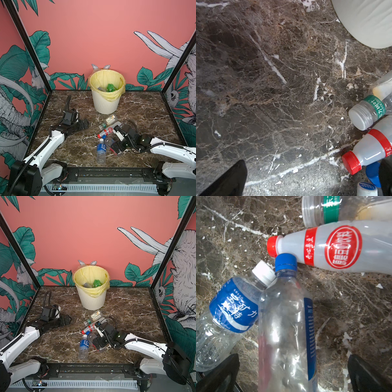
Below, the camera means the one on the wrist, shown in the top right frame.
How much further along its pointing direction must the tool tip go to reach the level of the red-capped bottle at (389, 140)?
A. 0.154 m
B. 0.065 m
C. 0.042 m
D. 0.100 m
D
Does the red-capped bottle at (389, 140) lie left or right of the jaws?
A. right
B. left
A
